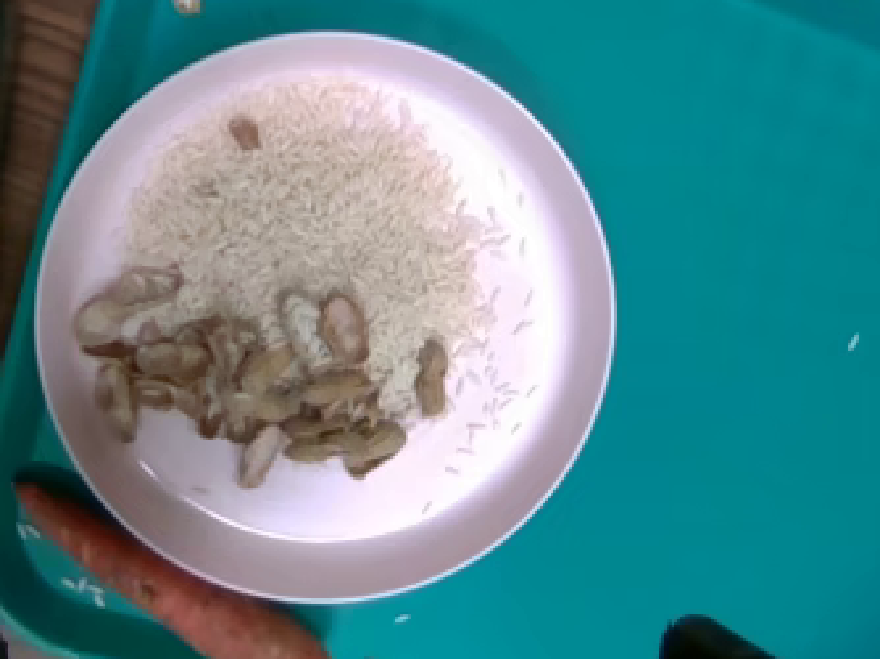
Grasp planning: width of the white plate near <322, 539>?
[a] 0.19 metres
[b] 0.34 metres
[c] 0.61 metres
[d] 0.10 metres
a
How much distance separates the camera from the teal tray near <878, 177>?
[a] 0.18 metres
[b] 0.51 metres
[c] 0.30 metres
c
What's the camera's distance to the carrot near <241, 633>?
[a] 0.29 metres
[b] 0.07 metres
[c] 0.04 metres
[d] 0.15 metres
a
